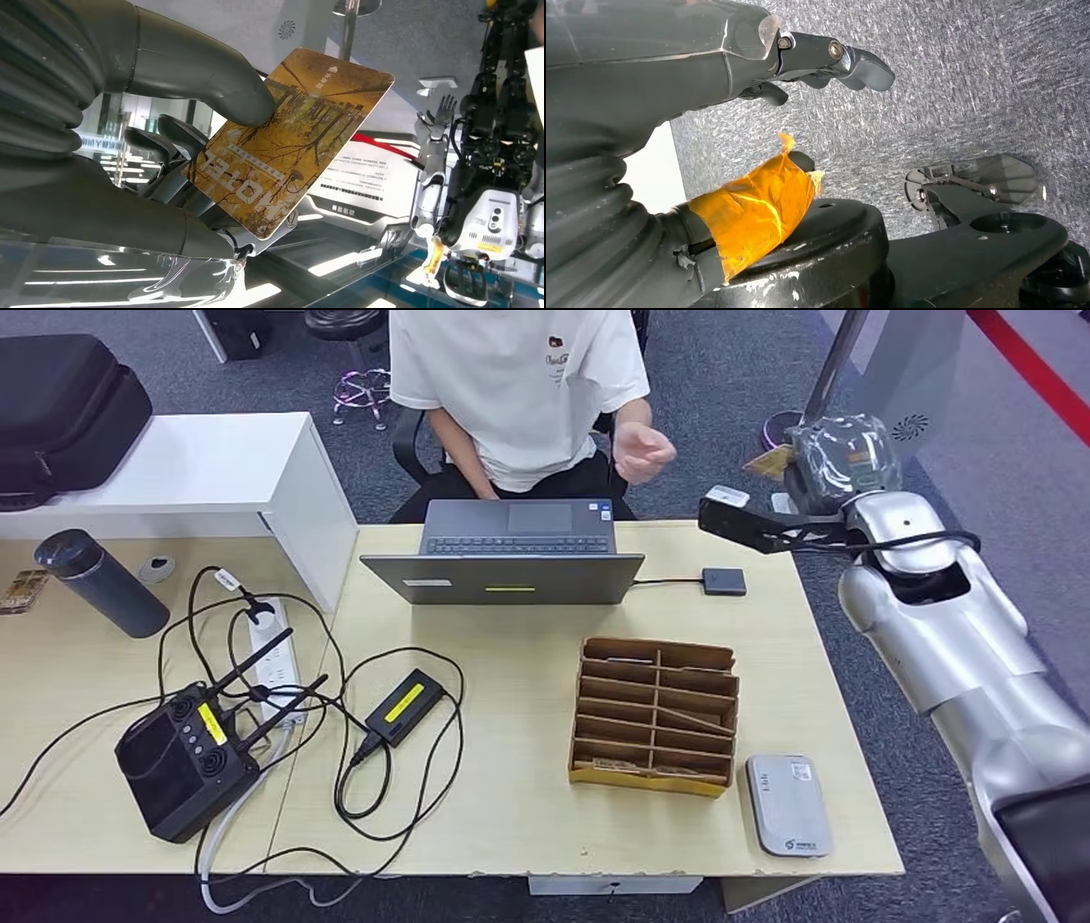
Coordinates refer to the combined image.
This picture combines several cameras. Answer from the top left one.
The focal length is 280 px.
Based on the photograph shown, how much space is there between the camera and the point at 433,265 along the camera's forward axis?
1.635 meters

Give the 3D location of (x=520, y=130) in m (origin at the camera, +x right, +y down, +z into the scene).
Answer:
(1.403, -0.154, 1.541)

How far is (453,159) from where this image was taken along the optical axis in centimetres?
163.6

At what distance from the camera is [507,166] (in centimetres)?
154.8

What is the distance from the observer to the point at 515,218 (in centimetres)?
145.0

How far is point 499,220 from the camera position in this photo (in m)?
1.451

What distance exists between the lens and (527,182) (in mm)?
1521

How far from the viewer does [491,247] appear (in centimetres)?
145.9

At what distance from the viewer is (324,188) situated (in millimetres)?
8191

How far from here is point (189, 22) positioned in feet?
8.576
